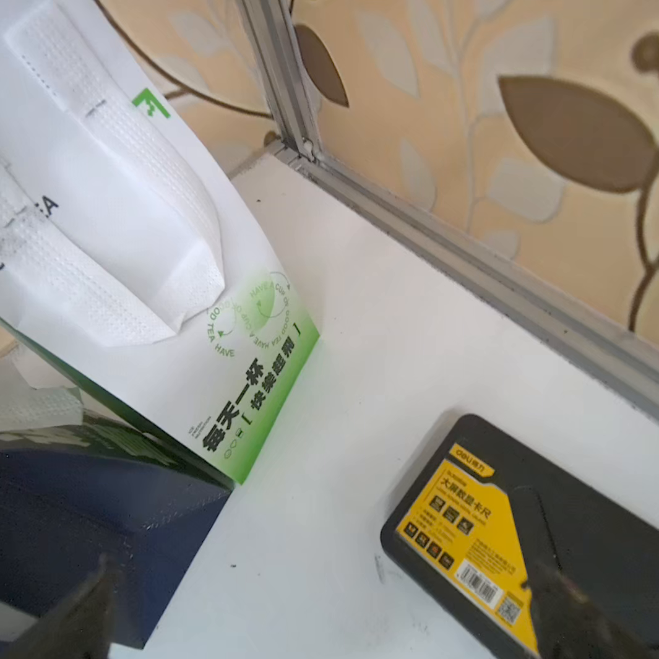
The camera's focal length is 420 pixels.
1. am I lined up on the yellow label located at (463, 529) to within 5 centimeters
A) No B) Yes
A)
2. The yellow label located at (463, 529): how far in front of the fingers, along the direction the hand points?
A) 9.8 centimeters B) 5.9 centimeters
A)
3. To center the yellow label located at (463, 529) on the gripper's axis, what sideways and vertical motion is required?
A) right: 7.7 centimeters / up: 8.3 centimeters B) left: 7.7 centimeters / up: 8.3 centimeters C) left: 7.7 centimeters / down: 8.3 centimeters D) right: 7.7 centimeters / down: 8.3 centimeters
D)
